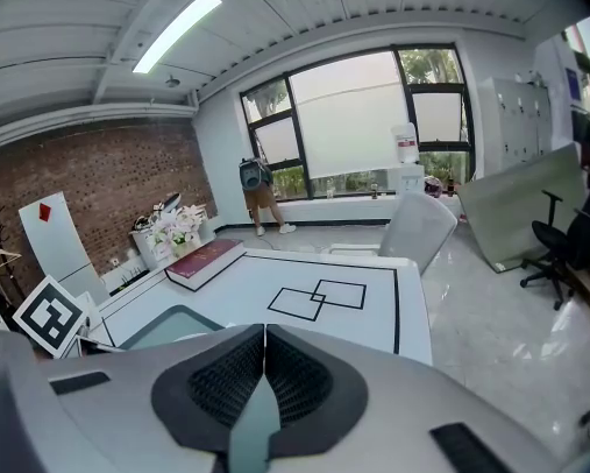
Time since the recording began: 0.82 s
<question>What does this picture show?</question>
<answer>A gripper camera looks over a white table with a thick red book on it, in a bright room with large windows, office chairs and a person standing in the background.</answer>
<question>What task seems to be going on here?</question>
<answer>Possibly handling objects on a table</answer>
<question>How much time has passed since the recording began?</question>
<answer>0.82 s have passed since the recording began.</answer>
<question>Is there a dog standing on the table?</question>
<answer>No, there is no dog on the table.</answer>
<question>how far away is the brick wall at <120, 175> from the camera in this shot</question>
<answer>Roughly 1.82 meters.</answer>
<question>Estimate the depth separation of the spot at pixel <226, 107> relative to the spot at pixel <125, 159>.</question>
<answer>The spot at pixel <226, 107> is farther by 0.80 meters.</answer>
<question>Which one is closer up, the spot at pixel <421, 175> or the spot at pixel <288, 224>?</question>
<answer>The nearer one is the spot at pixel <421, 175>.</answer>
